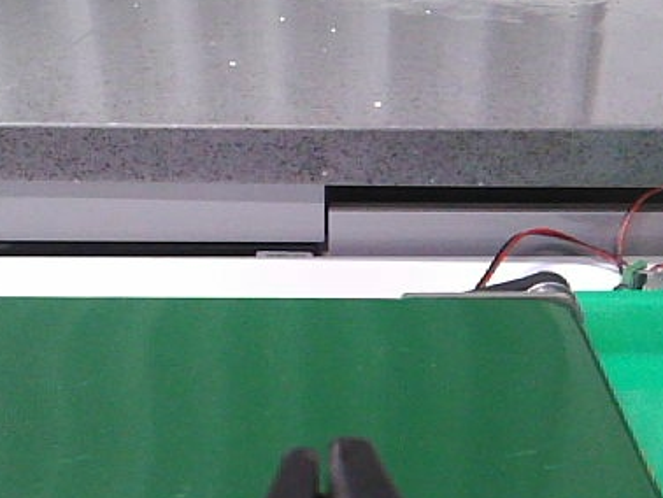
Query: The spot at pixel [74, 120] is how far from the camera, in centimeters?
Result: 54.7 centimeters.
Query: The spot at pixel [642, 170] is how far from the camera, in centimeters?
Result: 53.5 centimeters.
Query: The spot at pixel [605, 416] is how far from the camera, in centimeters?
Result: 31.2 centimeters.
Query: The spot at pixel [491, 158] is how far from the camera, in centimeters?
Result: 53.3 centimeters.
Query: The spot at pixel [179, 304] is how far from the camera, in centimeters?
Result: 38.3 centimeters.
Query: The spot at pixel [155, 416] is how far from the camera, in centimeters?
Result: 31.1 centimeters.
